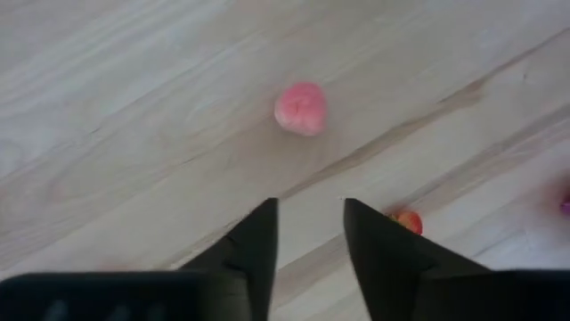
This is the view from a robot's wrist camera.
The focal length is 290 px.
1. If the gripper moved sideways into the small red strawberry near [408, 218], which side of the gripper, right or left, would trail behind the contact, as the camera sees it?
Left
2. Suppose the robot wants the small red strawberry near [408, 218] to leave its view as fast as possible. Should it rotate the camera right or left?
Left
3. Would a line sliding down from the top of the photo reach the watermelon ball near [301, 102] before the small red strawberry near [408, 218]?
Yes
